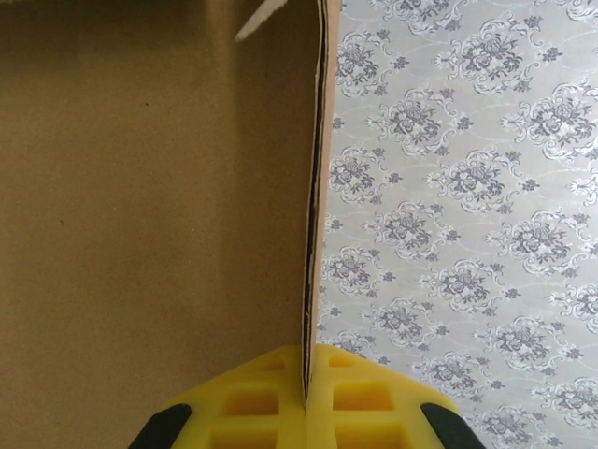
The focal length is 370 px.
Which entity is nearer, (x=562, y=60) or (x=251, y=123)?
(x=251, y=123)

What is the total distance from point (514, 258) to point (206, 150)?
1.183 feet

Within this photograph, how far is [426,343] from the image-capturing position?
436 mm

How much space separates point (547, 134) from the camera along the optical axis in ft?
1.10

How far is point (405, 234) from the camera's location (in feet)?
1.34

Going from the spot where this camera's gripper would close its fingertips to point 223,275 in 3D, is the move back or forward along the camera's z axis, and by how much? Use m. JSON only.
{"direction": "forward", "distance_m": 0.042}

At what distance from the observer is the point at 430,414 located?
2.35 inches

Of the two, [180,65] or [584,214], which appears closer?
[180,65]

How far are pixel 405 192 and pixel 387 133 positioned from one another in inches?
2.60

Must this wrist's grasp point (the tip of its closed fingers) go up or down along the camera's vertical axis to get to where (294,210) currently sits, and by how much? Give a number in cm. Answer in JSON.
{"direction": "up", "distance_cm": 4.0}

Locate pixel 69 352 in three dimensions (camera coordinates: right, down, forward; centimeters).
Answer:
(-10.4, 5.7, 16.3)

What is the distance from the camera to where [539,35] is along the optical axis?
0.32 meters

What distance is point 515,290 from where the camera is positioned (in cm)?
38.4

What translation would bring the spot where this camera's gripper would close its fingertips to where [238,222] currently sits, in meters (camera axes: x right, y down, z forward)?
(-0.023, -0.036, 0.037)

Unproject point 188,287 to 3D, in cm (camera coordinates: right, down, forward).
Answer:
(-4.3, 2.4, 14.1)

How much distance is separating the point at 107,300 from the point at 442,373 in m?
0.41

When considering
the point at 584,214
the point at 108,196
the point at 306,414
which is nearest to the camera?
the point at 306,414

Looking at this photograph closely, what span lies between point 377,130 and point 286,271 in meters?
0.30

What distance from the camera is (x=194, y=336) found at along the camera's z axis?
0.470ft

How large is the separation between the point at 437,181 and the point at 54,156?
341mm

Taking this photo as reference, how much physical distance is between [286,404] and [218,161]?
8.7 centimetres

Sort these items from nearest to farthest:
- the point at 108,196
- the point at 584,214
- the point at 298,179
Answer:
the point at 298,179 → the point at 108,196 → the point at 584,214

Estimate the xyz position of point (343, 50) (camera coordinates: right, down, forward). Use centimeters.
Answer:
(4.5, -18.2, 37.9)

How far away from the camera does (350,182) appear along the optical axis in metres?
0.42

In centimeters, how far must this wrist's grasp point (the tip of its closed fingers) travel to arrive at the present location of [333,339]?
40.6

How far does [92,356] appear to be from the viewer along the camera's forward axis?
160 mm

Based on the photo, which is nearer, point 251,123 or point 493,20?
point 251,123
